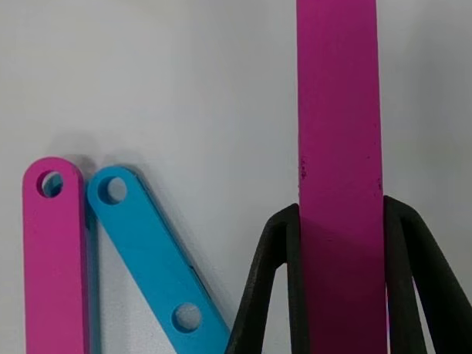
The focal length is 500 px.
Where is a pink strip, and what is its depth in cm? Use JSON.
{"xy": [340, 187], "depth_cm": 11.9}
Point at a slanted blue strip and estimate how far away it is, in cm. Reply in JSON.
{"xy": [131, 220], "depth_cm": 17.2}
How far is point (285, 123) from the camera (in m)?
0.18
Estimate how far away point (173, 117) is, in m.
0.18
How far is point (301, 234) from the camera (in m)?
0.12
